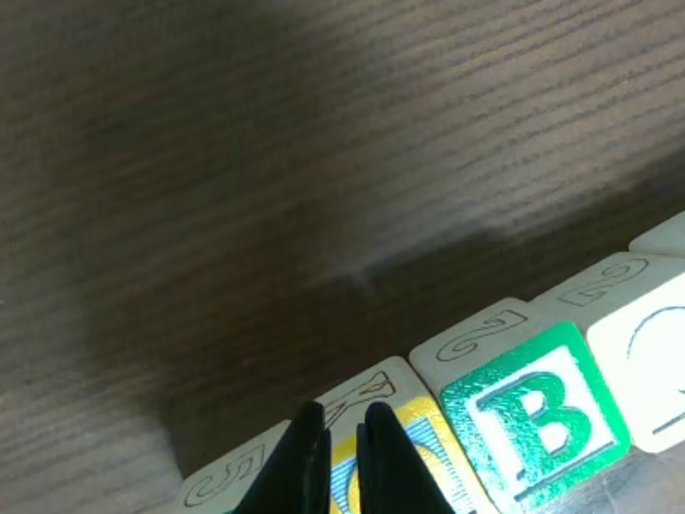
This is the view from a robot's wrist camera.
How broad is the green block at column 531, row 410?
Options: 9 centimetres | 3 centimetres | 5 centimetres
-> 3 centimetres
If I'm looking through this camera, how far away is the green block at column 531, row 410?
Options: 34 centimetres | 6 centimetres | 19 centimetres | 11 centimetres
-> 11 centimetres
